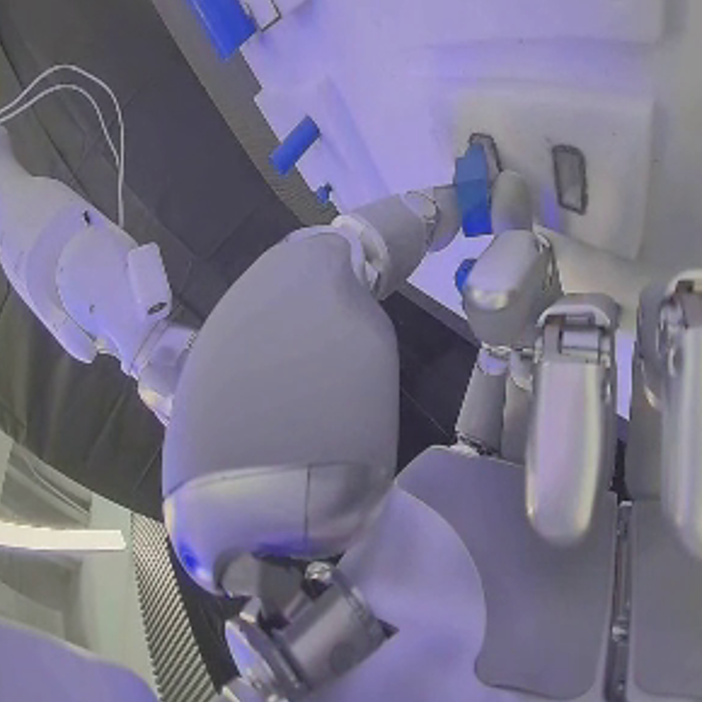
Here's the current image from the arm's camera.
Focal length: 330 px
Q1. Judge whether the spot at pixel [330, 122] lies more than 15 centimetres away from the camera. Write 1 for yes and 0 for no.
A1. 1

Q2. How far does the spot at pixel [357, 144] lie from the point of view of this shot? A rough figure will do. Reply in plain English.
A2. 20 centimetres, roughly.

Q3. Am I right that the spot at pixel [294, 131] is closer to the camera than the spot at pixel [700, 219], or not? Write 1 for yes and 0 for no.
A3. 0

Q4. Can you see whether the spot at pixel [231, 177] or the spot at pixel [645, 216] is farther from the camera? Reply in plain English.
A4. Farther: the spot at pixel [231, 177]

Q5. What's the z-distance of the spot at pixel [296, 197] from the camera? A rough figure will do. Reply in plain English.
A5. 53 centimetres or so.

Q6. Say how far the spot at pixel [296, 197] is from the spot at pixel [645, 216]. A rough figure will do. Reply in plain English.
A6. I get 53 centimetres.

